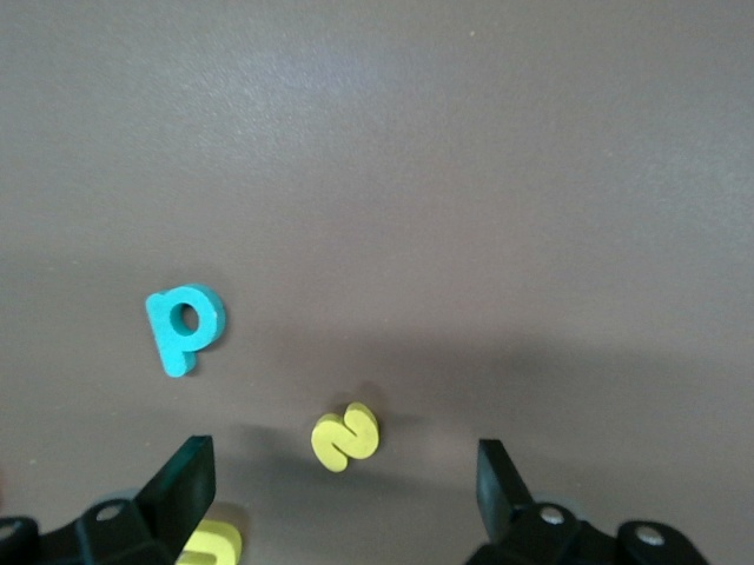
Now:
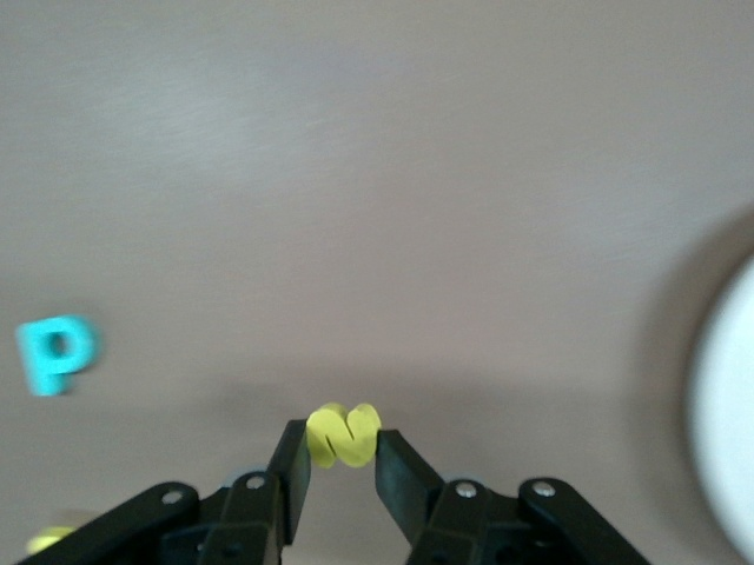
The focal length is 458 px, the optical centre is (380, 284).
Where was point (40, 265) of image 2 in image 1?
[157, 228]
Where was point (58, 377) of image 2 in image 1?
[190, 355]
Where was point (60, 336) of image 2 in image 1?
[188, 307]
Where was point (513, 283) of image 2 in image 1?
[725, 226]
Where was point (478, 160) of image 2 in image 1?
[682, 68]
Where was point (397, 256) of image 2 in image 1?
[576, 197]
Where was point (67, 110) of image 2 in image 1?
[176, 41]
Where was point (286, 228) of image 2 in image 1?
[438, 170]
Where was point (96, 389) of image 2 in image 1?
[224, 368]
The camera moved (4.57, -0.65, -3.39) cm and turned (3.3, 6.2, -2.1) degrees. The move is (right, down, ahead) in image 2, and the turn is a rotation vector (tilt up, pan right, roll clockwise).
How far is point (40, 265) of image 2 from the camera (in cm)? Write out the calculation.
In image 1: (157, 228)
Lens distortion: small
With the camera's turn undone = (157, 228) rotated by (-3.3, -6.2, 2.1) degrees = (96, 243)
Disparity in x = 96 - 40 = 56 px
Pixels from centre = 96 - 380 = -284 px
Depth = (focal length * move right - pixels from centre * move ahead) / disparity = (458 * 4.57 - (-284) * (-3.39)) / 56 = (2093.06 - 962.76) / 56 = 1130.3 / 56 = 20.2 cm
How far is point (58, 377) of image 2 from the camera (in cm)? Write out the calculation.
In image 1: (190, 355)
Lens distortion: small
With the camera's turn undone = (190, 355) rotated by (-3.3, -6.2, 2.1) degrees = (123, 378)
Disparity in x = 123 - 58 = 65 px
Pixels from centre = 123 - 380 = -257 px
Depth = (focal length * move right - pixels from centre * move ahead) / disparity = (458 * 4.57 - (-257) * (-3.39)) / 65 = (2093.06 - 871.23) / 65 = 1221.83 / 65 = 18.8 cm
